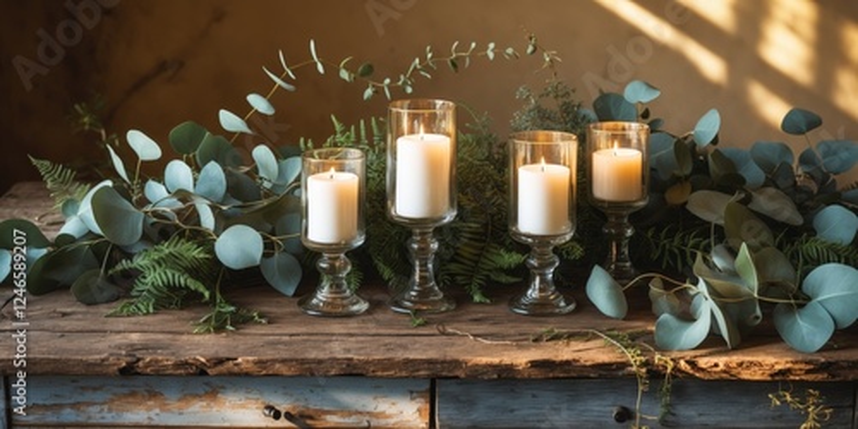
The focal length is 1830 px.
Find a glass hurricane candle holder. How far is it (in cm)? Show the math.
Location: (421, 191)
Opposite edges: (422, 100), (422, 311)
Size in the image = 311 − 100 = 211 px
True size ≈ 26.3 cm
Distance = focal length × true size / size in the image = 1830 × 26.3 / 211 = 228.1 cm
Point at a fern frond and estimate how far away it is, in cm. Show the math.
Location: (167, 275)
Opposite edges: (114, 313), (211, 254)
Size in the image = √((211 − 114)² + (313 − 254)²) = 114 px
True size ≈ 14.4 cm
Distance = focal length × true size / size in the image = 1830 × 14.4 / 114 = 231.2 cm
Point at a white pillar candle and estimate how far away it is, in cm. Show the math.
Location: (422, 175)
Opposite edges: (421, 217), (424, 134)
Size in the image = √((424 − 421)² + (217 − 134)²) = 83 px
True size ≈ 10.2 cm
Distance = focal length × true size / size in the image = 1830 × 10.2 / 83 = 224.9 cm
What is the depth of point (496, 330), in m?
2.233
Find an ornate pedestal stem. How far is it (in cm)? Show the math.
Location: (422, 278)
Opposite edges: (422, 229), (422, 311)
Size in the image = 311 − 229 = 82 px
True size ≈ 10.5 cm
Distance = focal length × true size / size in the image = 1830 × 10.5 / 82 = 234.3 cm
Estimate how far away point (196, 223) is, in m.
2.426
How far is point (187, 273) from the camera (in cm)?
232.0
